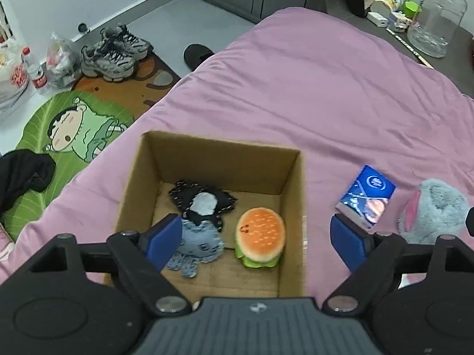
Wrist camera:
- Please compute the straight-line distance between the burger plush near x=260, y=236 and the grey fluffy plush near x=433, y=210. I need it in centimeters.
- 19.6 centimeters
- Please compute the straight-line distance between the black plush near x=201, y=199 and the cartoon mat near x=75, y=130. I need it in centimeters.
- 81.8 centimeters
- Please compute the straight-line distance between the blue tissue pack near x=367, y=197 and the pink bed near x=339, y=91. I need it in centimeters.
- 18.7 centimeters
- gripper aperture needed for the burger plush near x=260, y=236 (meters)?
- 0.048 meters
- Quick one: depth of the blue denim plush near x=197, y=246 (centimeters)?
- 26.8 centimeters
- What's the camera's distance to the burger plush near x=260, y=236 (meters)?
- 0.270 meters
